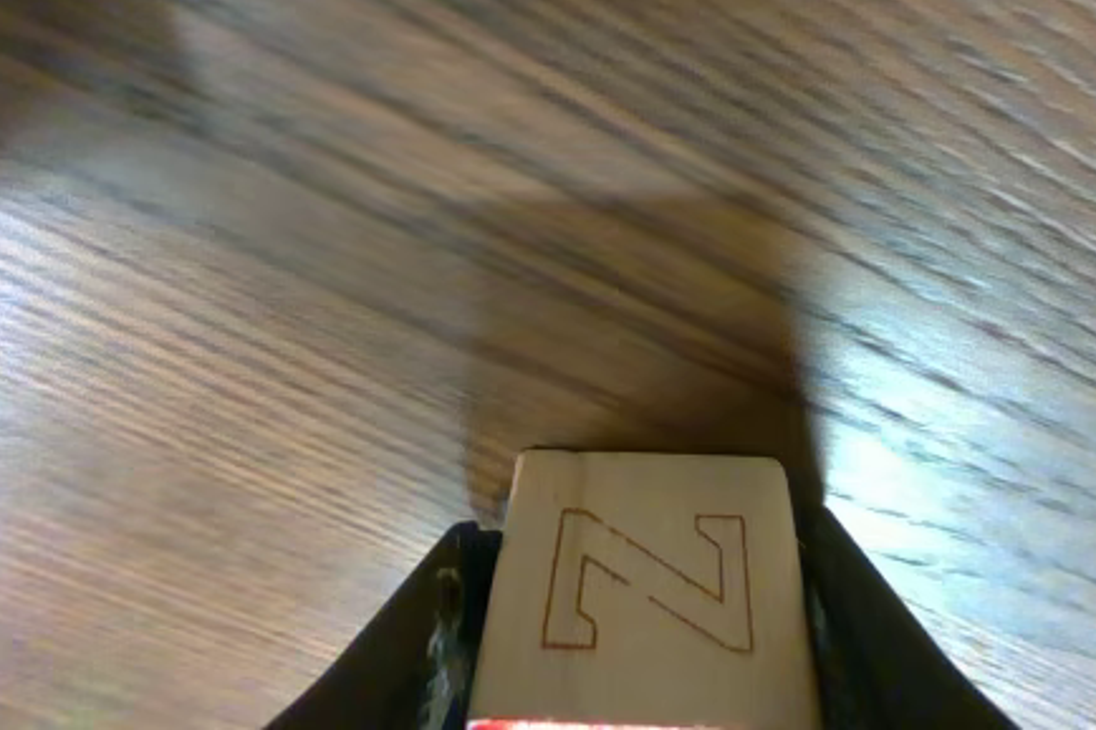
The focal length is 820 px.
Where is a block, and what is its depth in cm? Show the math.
Location: (645, 627)
Opposite edges: (493, 589), (801, 589)
Apparent size = 801 − 493 = 308 px
Real size ≈ 2.8 cm
Depth = focal length × real size ÷ apparent size = 820 × 2.8 ÷ 308 = 7.5 cm
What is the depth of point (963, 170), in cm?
7.1
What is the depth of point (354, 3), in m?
0.065
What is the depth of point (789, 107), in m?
0.068
